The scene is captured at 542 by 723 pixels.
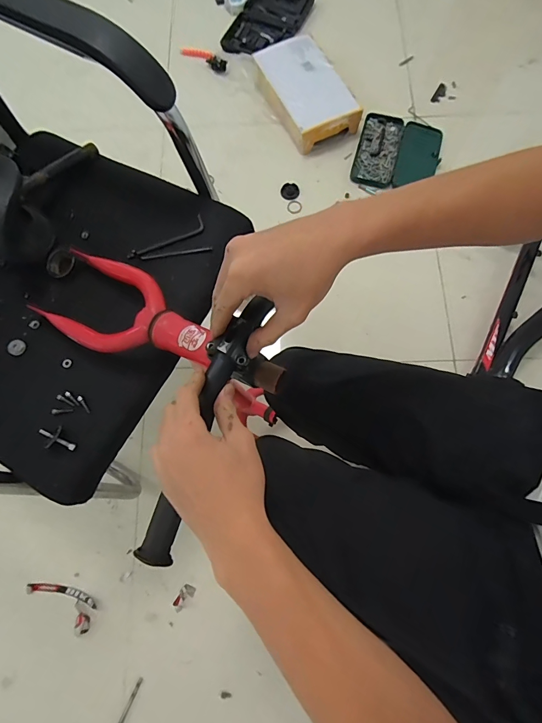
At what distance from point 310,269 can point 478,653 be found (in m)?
0.37

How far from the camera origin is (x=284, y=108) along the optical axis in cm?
112.5

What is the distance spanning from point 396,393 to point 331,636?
0.29 m

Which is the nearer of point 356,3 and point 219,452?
point 219,452

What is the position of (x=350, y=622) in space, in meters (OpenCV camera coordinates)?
(0.055, 0.180, 0.259)

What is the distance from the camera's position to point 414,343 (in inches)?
38.28

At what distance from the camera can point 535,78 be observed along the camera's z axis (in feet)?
3.93

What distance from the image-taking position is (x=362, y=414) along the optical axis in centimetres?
47.5

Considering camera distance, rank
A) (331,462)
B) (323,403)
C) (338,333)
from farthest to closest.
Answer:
1. (338,333)
2. (323,403)
3. (331,462)

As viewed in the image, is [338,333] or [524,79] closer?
[338,333]

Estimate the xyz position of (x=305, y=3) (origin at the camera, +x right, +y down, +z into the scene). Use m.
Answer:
(0.114, -1.194, 1.254)

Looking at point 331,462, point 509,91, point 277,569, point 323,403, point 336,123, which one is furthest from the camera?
point 509,91

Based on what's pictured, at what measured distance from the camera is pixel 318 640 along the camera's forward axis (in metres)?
0.24

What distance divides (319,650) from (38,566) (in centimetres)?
88.2

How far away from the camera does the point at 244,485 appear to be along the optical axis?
286 mm

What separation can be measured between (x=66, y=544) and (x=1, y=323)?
23.25 inches

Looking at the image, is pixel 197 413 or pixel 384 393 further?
pixel 384 393

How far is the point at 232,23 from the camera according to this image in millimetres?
1290

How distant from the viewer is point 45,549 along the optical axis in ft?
2.83

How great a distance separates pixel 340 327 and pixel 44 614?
0.94 metres

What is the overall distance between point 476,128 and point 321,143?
530 mm

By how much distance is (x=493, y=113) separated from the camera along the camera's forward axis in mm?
1194

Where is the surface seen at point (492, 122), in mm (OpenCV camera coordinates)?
(708, -762, 1199)
